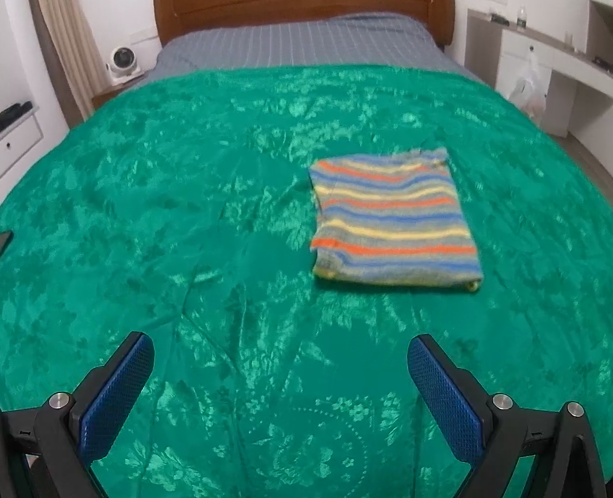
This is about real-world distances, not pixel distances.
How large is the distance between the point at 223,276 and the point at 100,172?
0.412 meters

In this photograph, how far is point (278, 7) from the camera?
1289 millimetres

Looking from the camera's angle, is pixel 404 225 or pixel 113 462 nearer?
pixel 113 462

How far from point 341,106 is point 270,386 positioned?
607mm

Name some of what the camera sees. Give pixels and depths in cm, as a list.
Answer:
- green bedspread (185, 198): 42.0 cm
- striped garment (394, 220): 33.8 cm

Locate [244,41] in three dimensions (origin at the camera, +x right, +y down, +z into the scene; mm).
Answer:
(-279, -1010, 1195)

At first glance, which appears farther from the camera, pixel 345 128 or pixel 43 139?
pixel 43 139

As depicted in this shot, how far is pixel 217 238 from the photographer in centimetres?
36.0

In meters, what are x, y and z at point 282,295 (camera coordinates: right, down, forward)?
(-0.024, 0.047, 0.301)

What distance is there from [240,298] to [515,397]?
29.1cm

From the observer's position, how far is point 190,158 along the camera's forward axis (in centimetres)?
50.2

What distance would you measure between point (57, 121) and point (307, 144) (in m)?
2.137

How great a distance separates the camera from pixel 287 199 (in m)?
0.402

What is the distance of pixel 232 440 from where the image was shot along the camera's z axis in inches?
8.26

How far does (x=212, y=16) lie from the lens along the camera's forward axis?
4.315 ft

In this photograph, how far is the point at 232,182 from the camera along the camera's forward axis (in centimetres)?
43.8

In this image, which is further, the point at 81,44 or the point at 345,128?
the point at 81,44

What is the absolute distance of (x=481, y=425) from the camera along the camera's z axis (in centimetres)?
5.6
